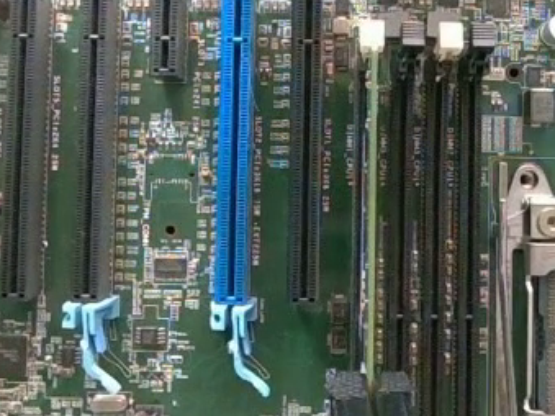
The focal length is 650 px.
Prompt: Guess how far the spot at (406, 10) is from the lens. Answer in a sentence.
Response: The spot at (406, 10) is at a depth of 0.189 meters.

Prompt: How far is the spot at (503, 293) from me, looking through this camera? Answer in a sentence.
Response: The spot at (503, 293) has a depth from the camera of 0.187 meters.

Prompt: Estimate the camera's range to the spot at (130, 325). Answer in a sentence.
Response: The depth of the spot at (130, 325) is 0.199 meters.

